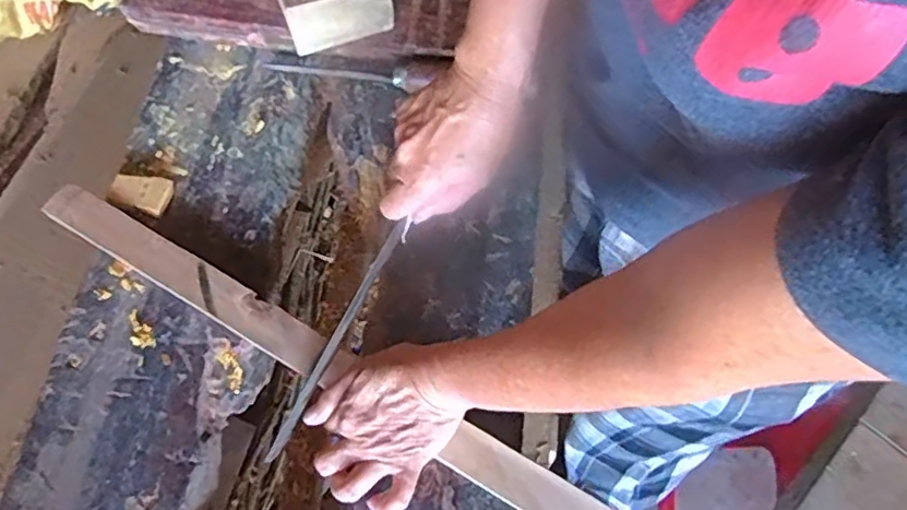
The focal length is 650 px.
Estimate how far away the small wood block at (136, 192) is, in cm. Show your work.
Edges: (110, 184), (171, 200)
Physical span ~ 5.8 cm
Span in the image = sqrt((171 - 110)**2 + (200 - 184)**2) = 63 px
Distance from the camera = focal length * physical span / span in the image = 650 * 5.8 / 63 = 59.8 cm
